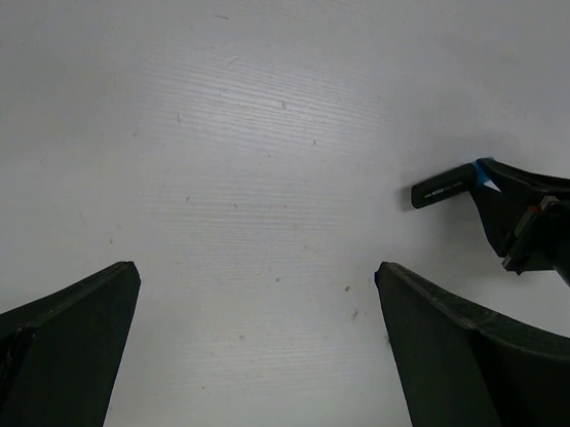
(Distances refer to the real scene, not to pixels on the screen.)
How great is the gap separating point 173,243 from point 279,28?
0.20 metres

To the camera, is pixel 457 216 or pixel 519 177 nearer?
pixel 519 177

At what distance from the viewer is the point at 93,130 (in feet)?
0.93

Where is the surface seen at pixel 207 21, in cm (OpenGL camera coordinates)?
(-5.9, 14.8, -30.9)

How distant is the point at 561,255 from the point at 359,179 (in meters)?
0.17

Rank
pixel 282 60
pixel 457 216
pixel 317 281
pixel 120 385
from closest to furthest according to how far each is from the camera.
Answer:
pixel 120 385, pixel 282 60, pixel 317 281, pixel 457 216

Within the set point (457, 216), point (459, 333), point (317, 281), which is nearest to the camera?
point (459, 333)

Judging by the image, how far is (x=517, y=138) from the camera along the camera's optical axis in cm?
44.3

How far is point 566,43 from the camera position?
466 millimetres

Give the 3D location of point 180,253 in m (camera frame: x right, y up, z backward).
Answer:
(-0.082, -0.031, -0.309)

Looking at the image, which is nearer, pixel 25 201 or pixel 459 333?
pixel 459 333

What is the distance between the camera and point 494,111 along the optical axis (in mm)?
428

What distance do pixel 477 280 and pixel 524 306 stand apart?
0.275 feet

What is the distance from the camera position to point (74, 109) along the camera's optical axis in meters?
0.28

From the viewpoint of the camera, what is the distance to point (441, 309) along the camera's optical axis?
0.10 meters

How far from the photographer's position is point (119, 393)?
0.30 m

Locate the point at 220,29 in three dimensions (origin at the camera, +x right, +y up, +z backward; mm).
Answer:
(-50, 143, -313)

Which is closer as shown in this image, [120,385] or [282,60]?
[120,385]

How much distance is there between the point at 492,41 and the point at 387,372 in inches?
13.91

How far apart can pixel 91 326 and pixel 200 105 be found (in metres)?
0.23

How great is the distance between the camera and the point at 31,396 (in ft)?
0.27

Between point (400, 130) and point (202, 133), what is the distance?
0.612ft

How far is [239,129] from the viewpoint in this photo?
32.3 centimetres
